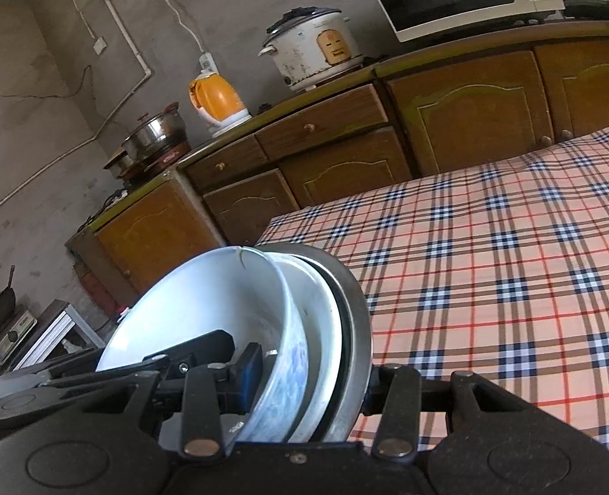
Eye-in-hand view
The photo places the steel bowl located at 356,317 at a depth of 10.8cm.
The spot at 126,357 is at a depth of 14.7cm.
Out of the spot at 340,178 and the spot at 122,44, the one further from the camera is the spot at 122,44.
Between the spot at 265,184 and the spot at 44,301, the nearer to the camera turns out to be the spot at 265,184.
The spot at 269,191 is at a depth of 100.7cm.
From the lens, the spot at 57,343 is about 107.5cm away.
